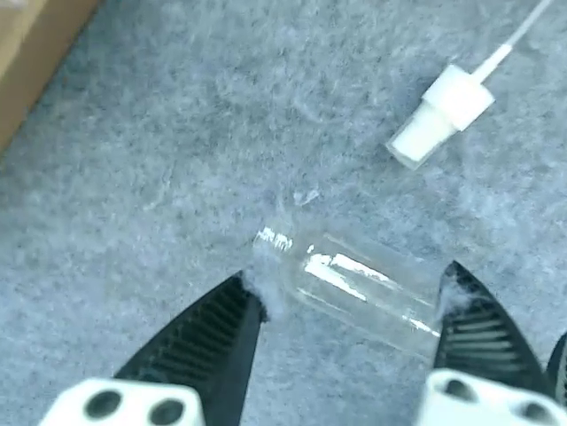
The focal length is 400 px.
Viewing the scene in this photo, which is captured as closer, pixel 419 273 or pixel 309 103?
pixel 309 103

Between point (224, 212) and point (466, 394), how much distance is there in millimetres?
148

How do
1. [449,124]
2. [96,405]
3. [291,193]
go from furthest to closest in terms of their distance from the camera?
[291,193] → [449,124] → [96,405]

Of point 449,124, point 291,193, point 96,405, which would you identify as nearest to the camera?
point 96,405

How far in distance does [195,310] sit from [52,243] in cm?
14.8

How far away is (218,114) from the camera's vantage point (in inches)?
7.30

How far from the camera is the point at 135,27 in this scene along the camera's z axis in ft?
0.566

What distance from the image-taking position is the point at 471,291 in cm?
10.5

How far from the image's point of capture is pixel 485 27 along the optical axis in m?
0.168

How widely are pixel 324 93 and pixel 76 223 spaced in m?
0.142

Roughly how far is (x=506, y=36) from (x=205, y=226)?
162 millimetres

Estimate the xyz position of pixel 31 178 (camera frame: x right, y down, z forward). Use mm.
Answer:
(-125, -16, 200)

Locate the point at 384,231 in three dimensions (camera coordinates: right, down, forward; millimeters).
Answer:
(52, 10, 206)

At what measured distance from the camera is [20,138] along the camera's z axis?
19.2 centimetres

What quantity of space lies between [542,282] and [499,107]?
0.100 m

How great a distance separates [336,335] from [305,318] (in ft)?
0.070

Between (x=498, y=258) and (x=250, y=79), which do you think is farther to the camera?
(x=498, y=258)

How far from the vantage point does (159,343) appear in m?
0.093

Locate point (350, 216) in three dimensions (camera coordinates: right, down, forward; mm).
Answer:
(34, 2, 203)

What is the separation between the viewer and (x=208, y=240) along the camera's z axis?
211 mm

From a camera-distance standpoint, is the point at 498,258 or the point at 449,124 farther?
the point at 498,258

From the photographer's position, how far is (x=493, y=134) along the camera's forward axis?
0.185 metres

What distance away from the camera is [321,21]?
6.67 inches
